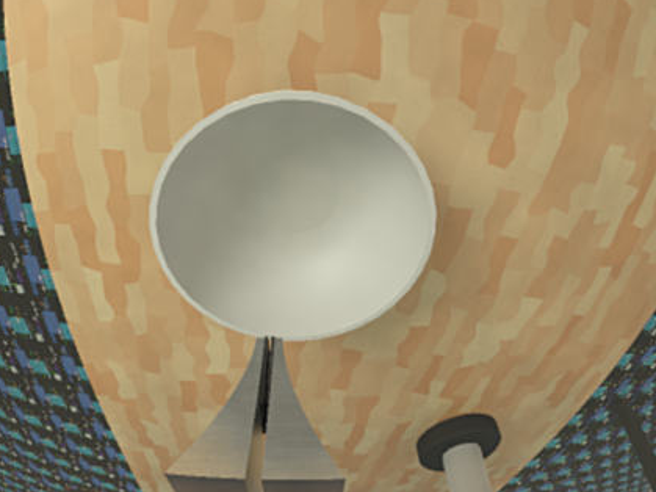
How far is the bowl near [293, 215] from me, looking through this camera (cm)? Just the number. 22.4
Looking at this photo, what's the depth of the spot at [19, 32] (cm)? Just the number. 15.1
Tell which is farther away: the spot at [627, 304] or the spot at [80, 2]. spot at [627, 304]
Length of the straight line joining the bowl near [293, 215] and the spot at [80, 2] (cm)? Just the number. 16.4
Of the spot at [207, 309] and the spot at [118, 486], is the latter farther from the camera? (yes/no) yes
